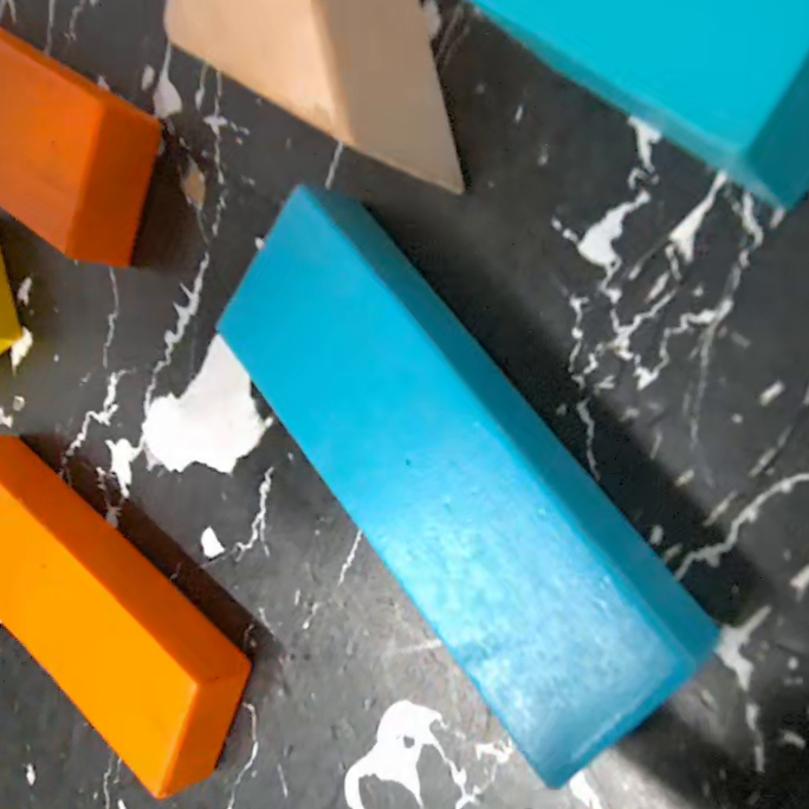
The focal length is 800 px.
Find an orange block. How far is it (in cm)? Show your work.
Pixel: (129, 646)
Endpoints: (35, 656), (139, 553)
Size in the image = √((139 − 35)² + (656 − 553)²) = 146 px
Actual size ≈ 3.1 cm
Depth = focal length × actual size ÷ size in the image = 800 × 3.1 ÷ 146 = 17.0 cm
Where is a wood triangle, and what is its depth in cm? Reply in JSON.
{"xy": [295, 6], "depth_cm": 10.1}
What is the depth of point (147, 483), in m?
0.170
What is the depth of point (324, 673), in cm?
14.9
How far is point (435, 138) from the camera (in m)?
0.118
